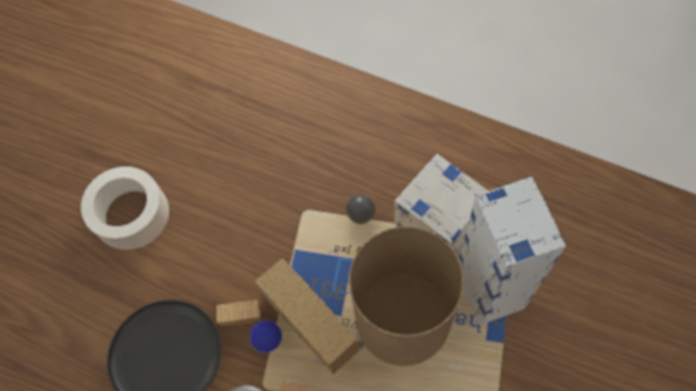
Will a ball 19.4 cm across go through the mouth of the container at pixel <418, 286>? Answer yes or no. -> No.
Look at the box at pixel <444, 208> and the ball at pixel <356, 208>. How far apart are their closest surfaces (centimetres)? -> 3.0 cm.
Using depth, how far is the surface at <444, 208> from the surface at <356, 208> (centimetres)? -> 13.1 cm.
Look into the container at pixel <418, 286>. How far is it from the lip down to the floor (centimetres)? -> 17.9 cm.
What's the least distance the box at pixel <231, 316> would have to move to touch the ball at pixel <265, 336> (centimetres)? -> 0.7 cm.
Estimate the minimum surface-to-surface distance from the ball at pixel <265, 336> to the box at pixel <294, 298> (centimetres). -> 1.3 cm.
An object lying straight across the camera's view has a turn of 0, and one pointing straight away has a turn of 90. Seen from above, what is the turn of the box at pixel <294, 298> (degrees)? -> 48°.
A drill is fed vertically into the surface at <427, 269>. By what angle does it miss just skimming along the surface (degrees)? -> 0°.
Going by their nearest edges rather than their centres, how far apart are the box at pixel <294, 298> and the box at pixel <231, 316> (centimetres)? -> 1.0 cm.
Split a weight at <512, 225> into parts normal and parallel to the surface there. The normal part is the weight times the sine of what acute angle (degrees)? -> 90°.
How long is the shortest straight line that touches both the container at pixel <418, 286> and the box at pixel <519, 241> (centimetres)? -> 2.8 cm.
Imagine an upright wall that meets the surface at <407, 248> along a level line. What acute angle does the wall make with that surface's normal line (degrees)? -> 90°.
